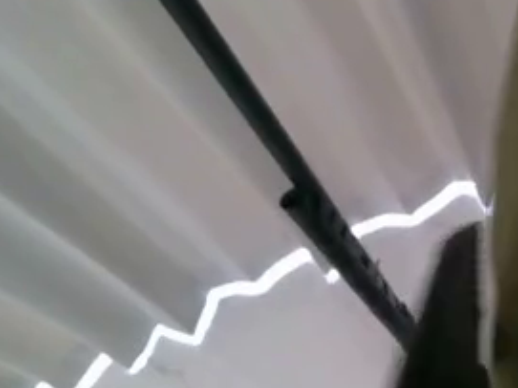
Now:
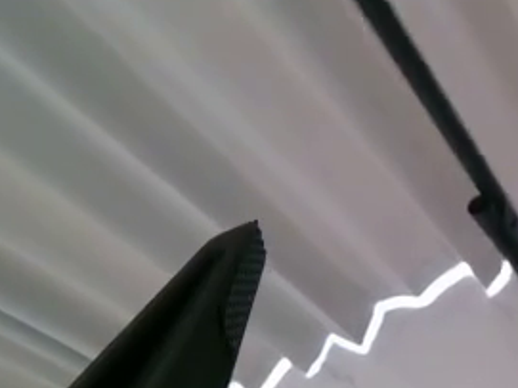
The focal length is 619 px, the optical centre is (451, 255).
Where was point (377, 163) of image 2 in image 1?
[206, 144]
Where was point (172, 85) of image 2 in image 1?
out of view
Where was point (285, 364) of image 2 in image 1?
[104, 360]
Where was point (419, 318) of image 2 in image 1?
[255, 306]
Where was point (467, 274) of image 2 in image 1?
[306, 260]
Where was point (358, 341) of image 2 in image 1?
[189, 331]
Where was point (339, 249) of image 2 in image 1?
[164, 235]
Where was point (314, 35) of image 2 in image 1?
[129, 0]
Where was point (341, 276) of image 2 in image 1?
[167, 263]
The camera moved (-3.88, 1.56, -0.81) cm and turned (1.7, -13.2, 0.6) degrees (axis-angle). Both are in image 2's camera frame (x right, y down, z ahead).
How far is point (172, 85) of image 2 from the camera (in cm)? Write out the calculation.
Match in image 1: out of view, so can't triangulate
Depth ~ 110.5 cm
